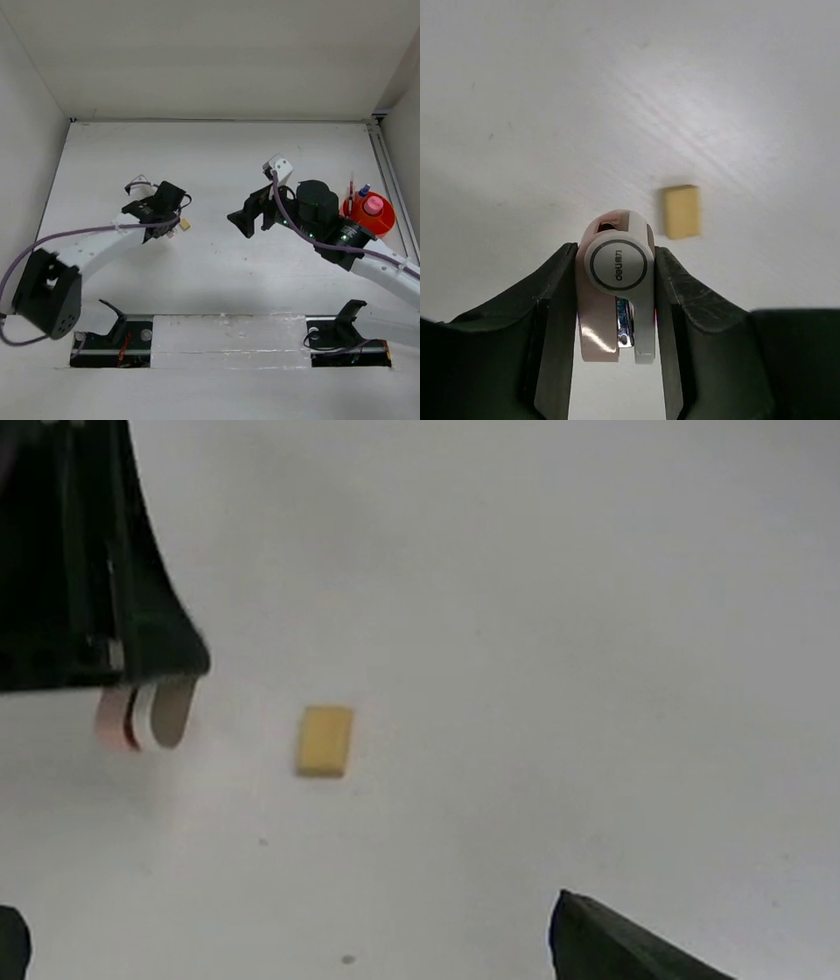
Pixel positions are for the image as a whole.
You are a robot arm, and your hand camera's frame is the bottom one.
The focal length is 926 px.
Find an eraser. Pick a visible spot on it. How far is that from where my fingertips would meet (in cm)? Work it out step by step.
Where the fingertips would meet: at (287, 921), depth ≈ 14.9 cm
Eraser: at (323, 741), depth ≈ 43.2 cm
Forward = object depth - fingertip depth = 43.2 - 14.9 = 28.3 cm
Right of the fingertips ≈ 0.7 cm
Down from the fingertips ≈ -4.8 cm
Distance = √(forward² + right² + down²) = √(28.3² + 0.7² + (-4.8)²) = 28.7 cm
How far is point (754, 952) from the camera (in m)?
0.37
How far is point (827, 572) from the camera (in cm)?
42.8
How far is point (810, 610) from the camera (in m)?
0.42
